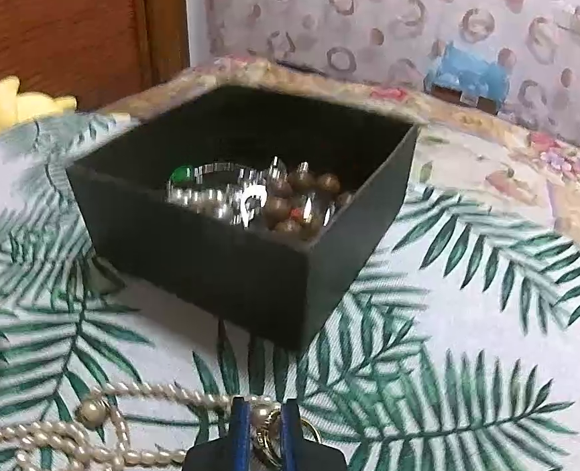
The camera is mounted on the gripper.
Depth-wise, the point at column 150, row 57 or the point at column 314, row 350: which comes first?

Comparing the point at column 150, row 57 with the point at column 314, row 350, the nearer to the camera is the point at column 314, row 350.

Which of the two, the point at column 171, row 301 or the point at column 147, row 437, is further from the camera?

Of the pair the point at column 171, row 301 and the point at column 147, row 437, the one farther out is the point at column 171, row 301.

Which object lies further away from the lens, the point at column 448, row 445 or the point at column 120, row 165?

Of the point at column 448, row 445 and the point at column 120, row 165, the more distant from the viewpoint is the point at column 120, row 165.

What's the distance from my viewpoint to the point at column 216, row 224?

The point at column 216, row 224 is at a depth of 13.7 cm.

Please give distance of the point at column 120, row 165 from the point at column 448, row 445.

The actual distance between the point at column 120, row 165 and the point at column 448, row 445 is close to 19.8 cm.

